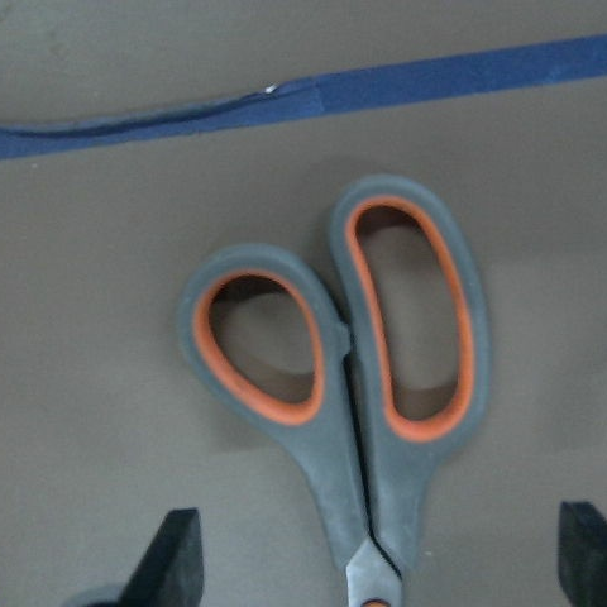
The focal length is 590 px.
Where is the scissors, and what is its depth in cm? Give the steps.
Pixel: (373, 524)
Edge pixels: (282, 446), (486, 311)
Apparent span = sqrt((486 - 282)**2 + (446 - 311)**2) = 245 px
True span ~ 6.5 cm
Distance = focal length * true span / apparent span = 590 * 6.5 / 245 = 15.7 cm
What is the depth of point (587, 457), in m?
0.165
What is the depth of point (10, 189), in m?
0.153
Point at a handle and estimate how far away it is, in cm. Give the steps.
Pixel: (404, 449)
Edge pixels: (360, 377), (489, 358)
Apparent span = sqrt((489 - 360)**2 + (377 - 358)**2) = 130 px
True span ~ 3.5 cm
Distance = focal length * true span / apparent span = 590 * 3.5 / 130 = 15.9 cm
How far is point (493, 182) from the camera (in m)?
0.152
